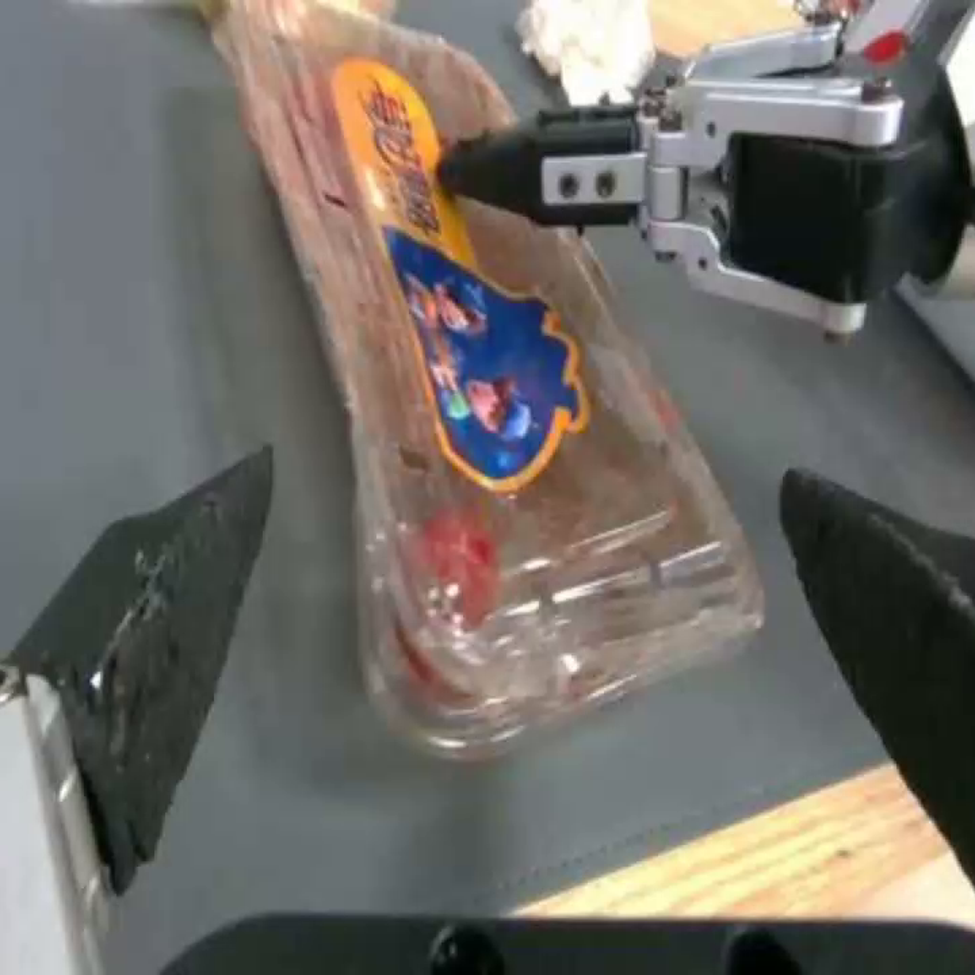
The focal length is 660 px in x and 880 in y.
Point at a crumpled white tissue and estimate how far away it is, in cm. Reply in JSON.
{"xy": [582, 41], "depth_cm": 34.8}
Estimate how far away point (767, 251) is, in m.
0.165
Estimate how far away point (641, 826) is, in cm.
15.7
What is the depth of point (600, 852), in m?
0.150
